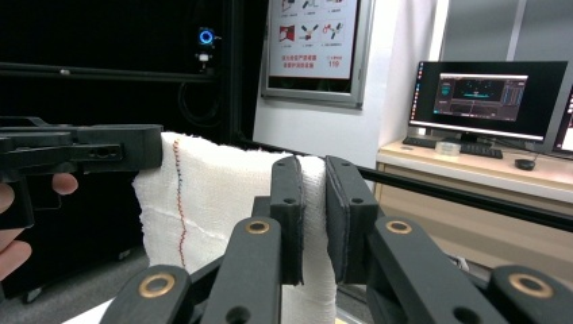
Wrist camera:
Seen from the camera, of pixel (479, 19) and pixel (388, 60) the further one is pixel (479, 19).
Pixel (499, 120) appears at a camera distance of 1.41 m.
Looking at pixel (218, 203) and pixel (333, 111), what sits nearer the lens is pixel (218, 203).
